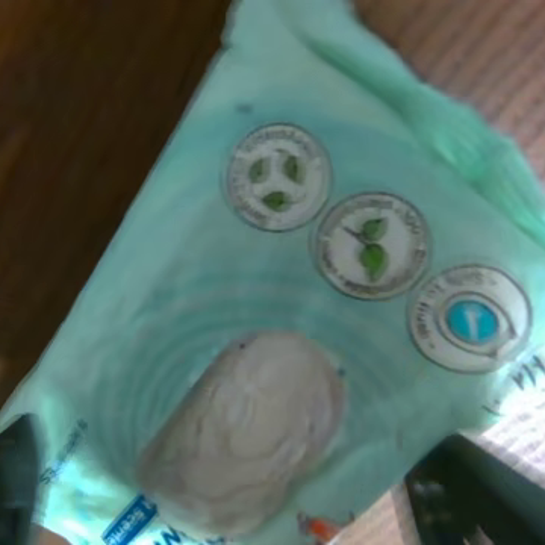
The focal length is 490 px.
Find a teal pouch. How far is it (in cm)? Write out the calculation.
Pixel: (348, 297)
Endpoints: (203, 80), (361, 510)
Size in pixels = √((361 - 203)² + (510 - 80)²) = 458 px
Physical size ≈ 7.0 cm
Depth = focal length · physical size / size in pixels = 490 · 7.0 / 458 = 7.5 cm
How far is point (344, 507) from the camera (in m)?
0.076
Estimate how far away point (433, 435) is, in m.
0.071
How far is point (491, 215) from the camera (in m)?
0.064
